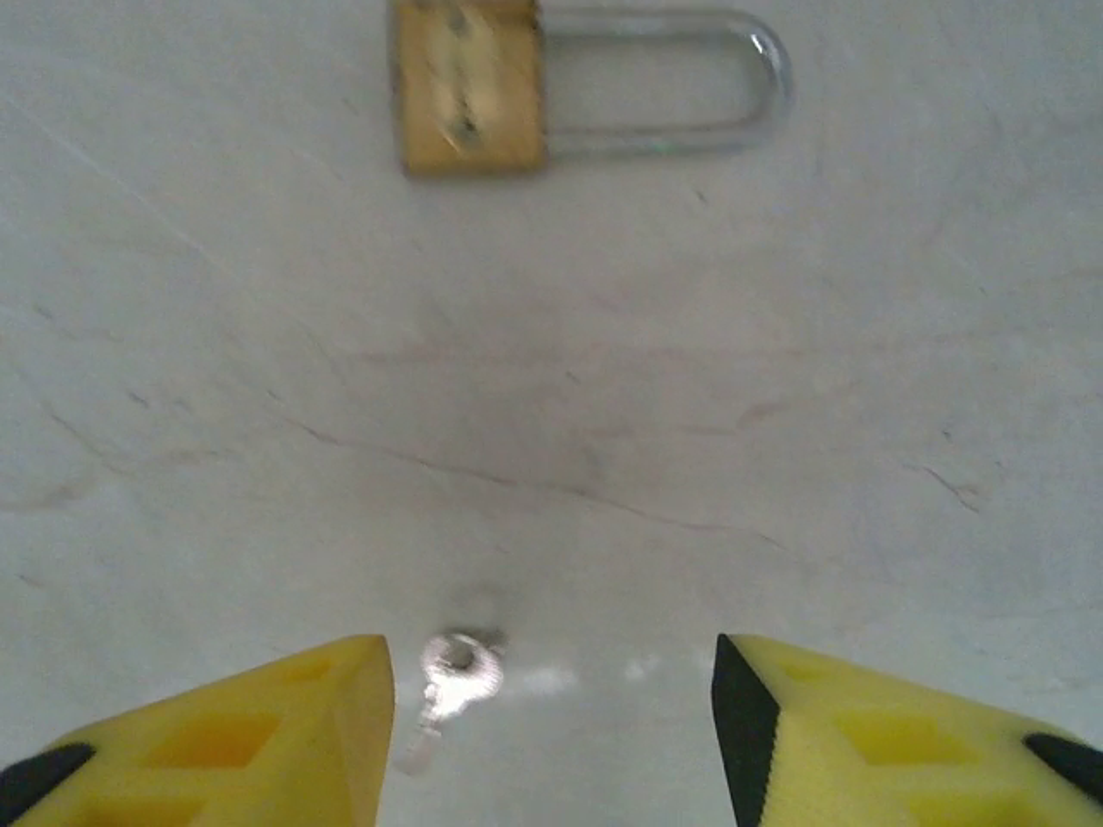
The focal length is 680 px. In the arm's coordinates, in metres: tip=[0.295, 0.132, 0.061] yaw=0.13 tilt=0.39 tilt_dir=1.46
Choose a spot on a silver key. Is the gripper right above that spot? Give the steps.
Silver key: pixel (461, 667)
Spot straight below the gripper: (530, 567)
Offset right in the image ≈ -0.015 m
Offset up in the image ≈ -0.021 m
Image right, in the arm's axes = (cos(yaw), sin(yaw)) = (cos(0.13), sin(0.13)) = (0.992, 0.130)
Image up, in the arm's axes = (-sin(yaw), cos(yaw)) = (-0.130, 0.992)
Move = offset right × image right + offset up × image up = -0.015 × (0.992, 0.130) + (-0.021) × (-0.130, 0.992) = (-0.012, -0.023) m
Goal = tip + move = (0.295, 0.132) + (-0.012, -0.023) = (0.283, 0.109) m
Distance to move = √((-0.012)² + (-0.023)²) = 0.026 m
Lined up (within 0.02 m)? 0.026 ≥ 0.02, so no
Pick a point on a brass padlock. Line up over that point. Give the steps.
Brass padlock: pixel (469, 55)
Spot straight below the gripper: (530, 567)
Offset right in the image ≈ -0.010 m
Offset up in the image ≈ 0.095 m
Image right, in the arm's axes = (cos(yaw), sin(yaw)) = (cos(0.13), sin(0.13)) = (0.992, 0.130)
Image up, in the arm's axes = (-sin(yaw), cos(yaw)) = (-0.130, 0.992)
Move = offset right × image right + offset up × image up = -0.010 × (0.992, 0.130) + 0.095 × (-0.130, 0.992) = (-0.022, 0.093) m
Goal = tip + move = (0.295, 0.132) + (-0.022, 0.093) = (0.273, 0.225) m
Distance to move = √((-0.022)² + 0.093²) = 0.096 m
Lined up before moving (within 0.02 m)? 0.096 ≥ 0.02, so no
